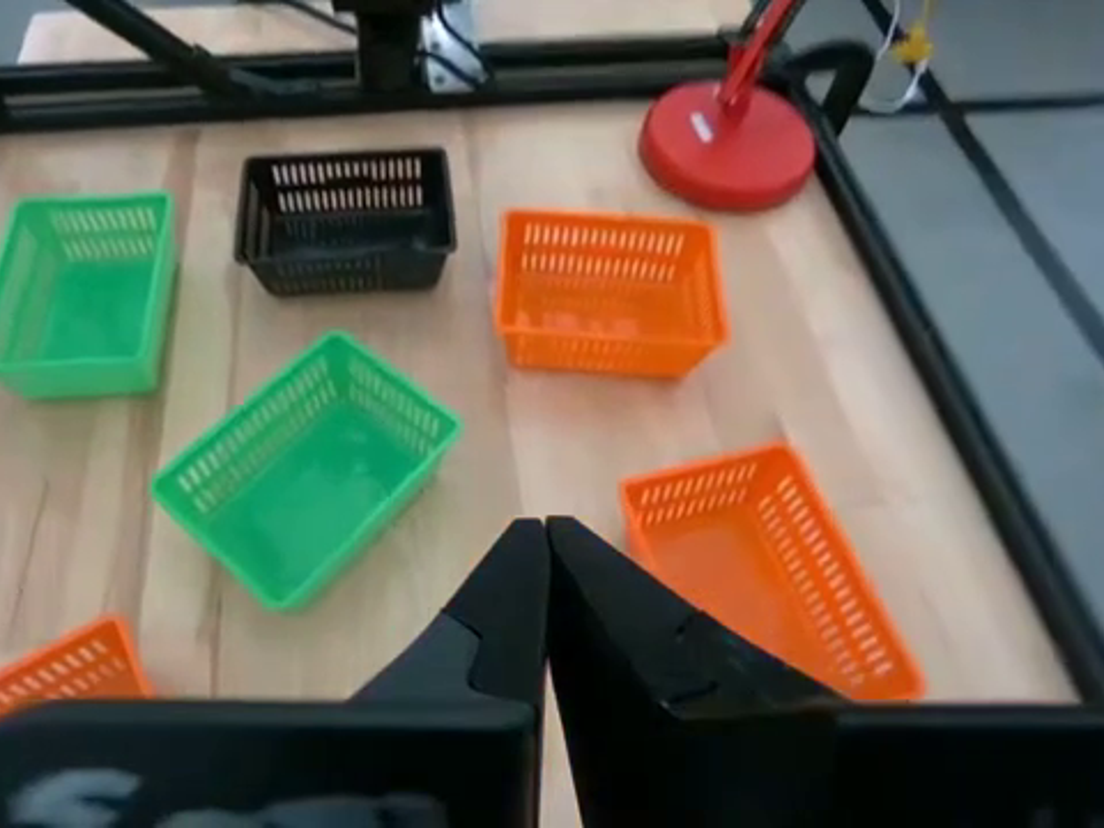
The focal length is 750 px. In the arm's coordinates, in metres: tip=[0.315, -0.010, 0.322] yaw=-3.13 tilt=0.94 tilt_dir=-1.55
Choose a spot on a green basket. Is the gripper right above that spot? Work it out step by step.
Green basket: at (307, 468)
Going straight down, the gripper lands at: (493, 802)
Gap right in the image ~ -0.118 m
Gap up in the image ~ 0.192 m
Image right, in the arm's axes = (cos(yaw), sin(yaw)) = (cos(-3.13), sin(-3.13)) = (-1.000, -0.012)
Image up, in the arm's axes = (-sin(yaw), cos(yaw)) = (0.012, -1.000)
Move = gap right * image right + gap up * image up = -0.118 * (-1.000, -0.012) + 0.192 * (0.012, -1.000) = (0.120, -0.191) m
New position = tip + move = (0.315, -0.010) + (0.120, -0.191) = (0.435, -0.201) m
Distance to move = sqrt(0.120**2 + (-0.191)**2) = 0.226 m
Lined up (within 0.02 m)? 0.226 >= 0.02, so no
